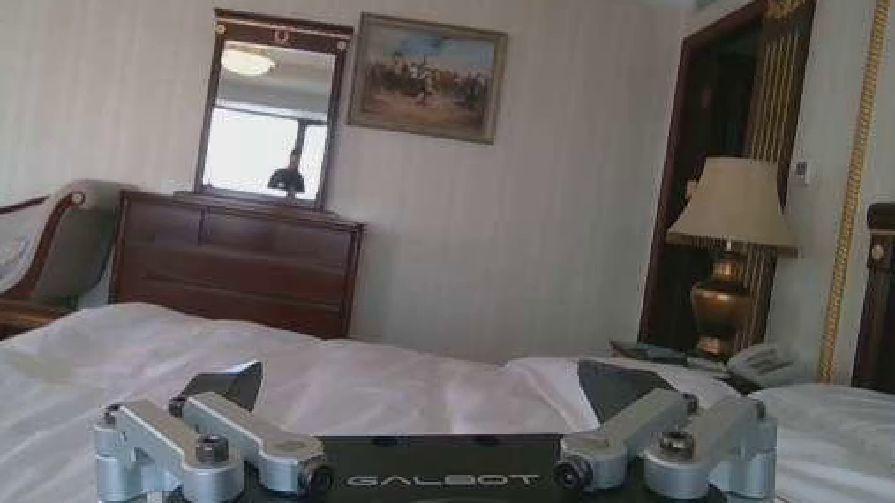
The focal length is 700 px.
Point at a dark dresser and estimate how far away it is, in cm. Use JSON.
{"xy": [214, 258], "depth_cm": 314.8}
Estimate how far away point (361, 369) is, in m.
1.427
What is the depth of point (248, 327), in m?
1.656
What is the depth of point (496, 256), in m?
3.612
